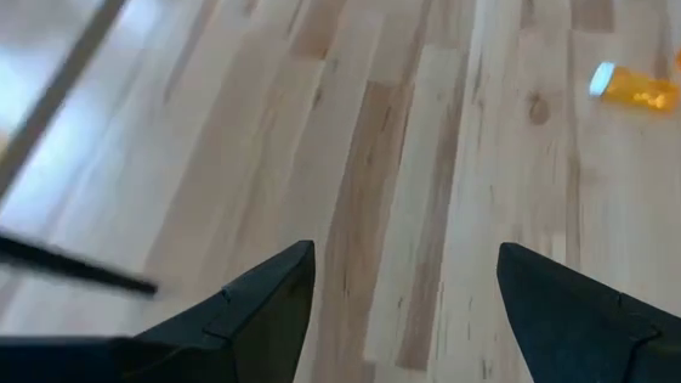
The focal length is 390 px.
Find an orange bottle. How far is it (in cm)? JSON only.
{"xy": [620, 85], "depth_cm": 33.2}
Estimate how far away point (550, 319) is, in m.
0.081
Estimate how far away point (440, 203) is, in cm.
31.6
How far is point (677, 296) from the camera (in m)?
0.280
